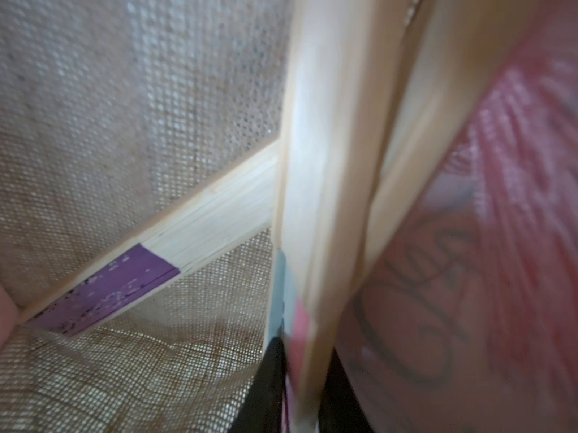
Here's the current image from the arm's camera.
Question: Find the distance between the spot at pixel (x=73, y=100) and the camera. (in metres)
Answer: 0.065 m

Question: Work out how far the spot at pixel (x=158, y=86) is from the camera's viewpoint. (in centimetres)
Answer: 6.1 cm

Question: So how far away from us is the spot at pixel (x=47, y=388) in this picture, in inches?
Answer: 4.6 in

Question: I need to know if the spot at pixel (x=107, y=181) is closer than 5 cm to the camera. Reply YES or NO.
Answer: NO

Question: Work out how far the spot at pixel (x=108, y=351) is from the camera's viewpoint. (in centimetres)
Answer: 13.3 cm

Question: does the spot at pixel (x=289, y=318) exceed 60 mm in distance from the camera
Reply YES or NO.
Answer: YES

